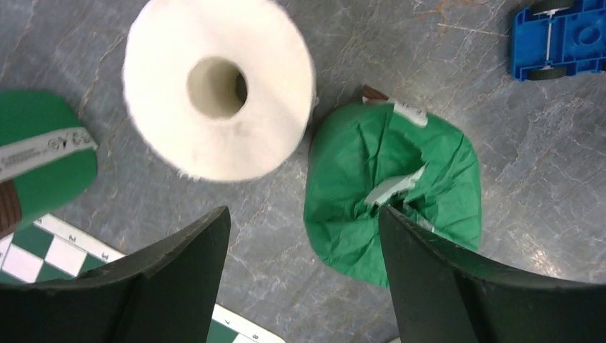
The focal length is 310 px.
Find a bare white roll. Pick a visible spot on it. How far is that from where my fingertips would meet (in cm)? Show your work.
Where the fingertips would meet: at (303, 211), depth ≈ 14.9 cm
Bare white roll: at (218, 86), depth ≈ 19.4 cm
Forward = object depth − fingertip depth = 19.4 − 14.9 = 4.5 cm
Right of the fingertips ≈ -5.4 cm
Down from the fingertips ≈ -7.3 cm
Total distance = √(forward² + right² + down²) = √(4.5² + (-5.4)² + (-7.3)²) = 10.1 cm
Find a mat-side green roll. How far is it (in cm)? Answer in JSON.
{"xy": [40, 168], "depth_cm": 22.8}
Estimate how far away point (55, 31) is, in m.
0.265
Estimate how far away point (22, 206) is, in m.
0.221
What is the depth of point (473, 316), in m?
0.064
